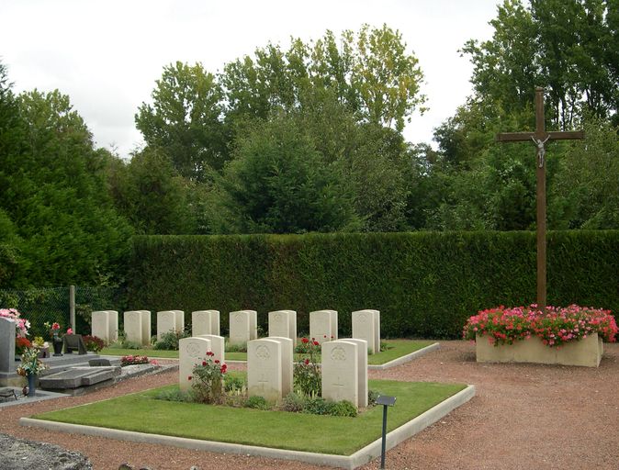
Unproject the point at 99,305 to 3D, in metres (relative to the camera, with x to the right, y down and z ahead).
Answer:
(-6.10, 2.04, 21.80)

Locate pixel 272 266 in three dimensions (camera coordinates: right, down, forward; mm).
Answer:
(-1109, 945, 22344)

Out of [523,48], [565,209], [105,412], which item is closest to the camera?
[105,412]

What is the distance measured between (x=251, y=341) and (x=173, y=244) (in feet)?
39.8

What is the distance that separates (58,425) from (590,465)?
22.0 ft

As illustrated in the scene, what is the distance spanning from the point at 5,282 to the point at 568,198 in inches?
694

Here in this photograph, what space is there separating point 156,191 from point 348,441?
2107cm

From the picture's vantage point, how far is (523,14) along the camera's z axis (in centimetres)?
4088

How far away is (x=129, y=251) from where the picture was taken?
23547mm

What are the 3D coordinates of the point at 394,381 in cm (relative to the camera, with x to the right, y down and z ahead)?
(149, 256, 1312)

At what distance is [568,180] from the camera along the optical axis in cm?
2962

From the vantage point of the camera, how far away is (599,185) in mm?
29359

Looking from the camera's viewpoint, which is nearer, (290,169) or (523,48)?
(290,169)

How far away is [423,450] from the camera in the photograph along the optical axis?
901 cm

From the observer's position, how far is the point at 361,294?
2161 cm

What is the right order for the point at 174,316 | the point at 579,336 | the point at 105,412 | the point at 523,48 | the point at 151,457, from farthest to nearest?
the point at 523,48
the point at 174,316
the point at 579,336
the point at 105,412
the point at 151,457

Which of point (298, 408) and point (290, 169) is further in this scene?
point (290, 169)

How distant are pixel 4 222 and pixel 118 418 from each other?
34.9ft

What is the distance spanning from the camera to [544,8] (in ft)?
126

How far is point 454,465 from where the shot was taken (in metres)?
8.34

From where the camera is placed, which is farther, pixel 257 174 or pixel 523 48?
pixel 523 48

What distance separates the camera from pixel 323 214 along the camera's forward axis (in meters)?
26.7

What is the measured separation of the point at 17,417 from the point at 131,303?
12.4 metres
